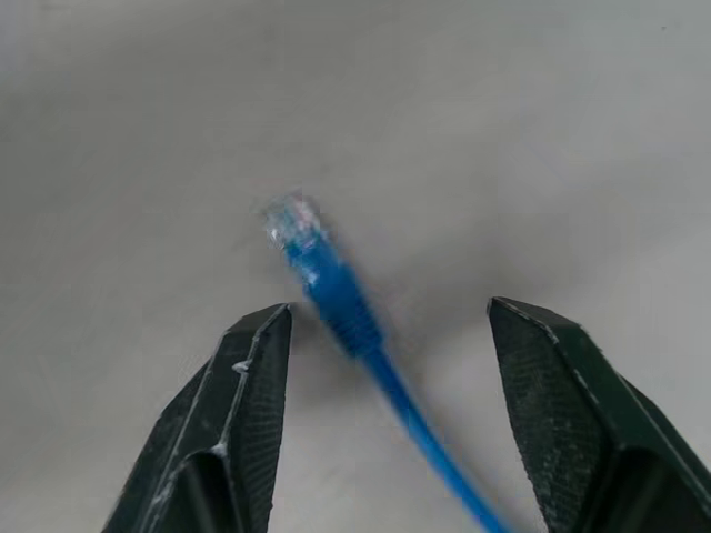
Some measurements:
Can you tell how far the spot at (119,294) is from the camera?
10 cm
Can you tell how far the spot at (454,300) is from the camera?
11 cm
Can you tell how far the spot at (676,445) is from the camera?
6 cm
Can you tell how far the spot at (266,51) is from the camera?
11 cm
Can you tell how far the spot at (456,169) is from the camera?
11 cm
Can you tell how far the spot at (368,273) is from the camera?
11 cm
